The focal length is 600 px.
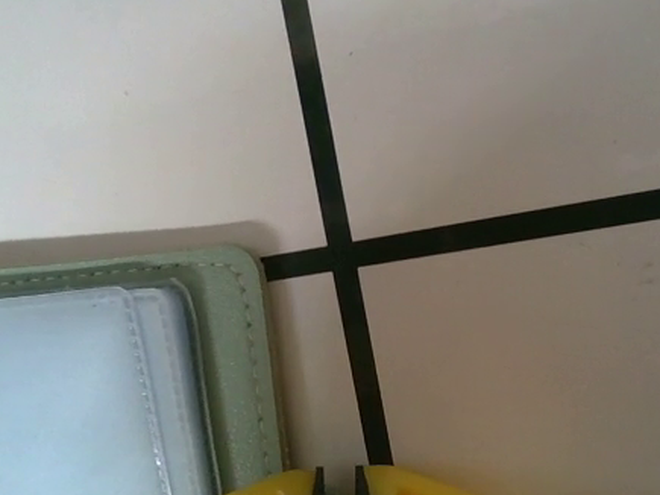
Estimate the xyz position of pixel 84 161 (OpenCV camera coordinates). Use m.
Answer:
(-0.041, -0.014, 0.101)

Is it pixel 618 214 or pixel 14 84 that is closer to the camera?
pixel 618 214

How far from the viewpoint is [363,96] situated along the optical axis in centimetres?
8.8

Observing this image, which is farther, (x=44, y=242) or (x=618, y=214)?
(x=44, y=242)

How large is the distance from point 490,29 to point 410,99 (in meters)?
0.01

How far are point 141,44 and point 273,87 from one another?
0.076 ft

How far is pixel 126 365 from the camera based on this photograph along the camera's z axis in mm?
95

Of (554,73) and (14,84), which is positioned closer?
(554,73)

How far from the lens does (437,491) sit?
0.08 meters

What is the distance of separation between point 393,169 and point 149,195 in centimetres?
4.0

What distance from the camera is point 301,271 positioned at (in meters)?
0.09

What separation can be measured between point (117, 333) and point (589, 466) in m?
0.07

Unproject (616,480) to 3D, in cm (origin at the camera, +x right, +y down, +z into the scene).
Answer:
(4.1, 3.3, 8.4)

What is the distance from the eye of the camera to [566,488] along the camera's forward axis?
86mm

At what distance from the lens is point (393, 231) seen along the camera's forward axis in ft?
0.29

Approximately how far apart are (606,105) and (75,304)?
0.08 m

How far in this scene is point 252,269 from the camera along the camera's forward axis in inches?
3.66

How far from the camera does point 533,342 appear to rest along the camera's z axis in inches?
3.35

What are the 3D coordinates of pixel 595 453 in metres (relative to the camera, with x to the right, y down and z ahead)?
(0.038, 0.030, 0.084)

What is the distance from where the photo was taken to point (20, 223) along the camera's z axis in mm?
105

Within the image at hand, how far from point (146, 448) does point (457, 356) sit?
0.05 metres
